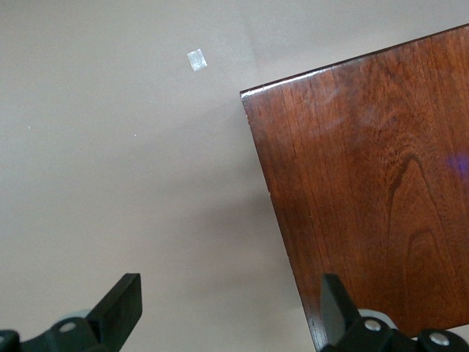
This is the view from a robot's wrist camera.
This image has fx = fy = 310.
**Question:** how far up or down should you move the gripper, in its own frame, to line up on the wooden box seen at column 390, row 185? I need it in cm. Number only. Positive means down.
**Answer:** -2.6

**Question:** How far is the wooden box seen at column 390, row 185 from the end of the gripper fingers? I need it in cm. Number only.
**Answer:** 23.6

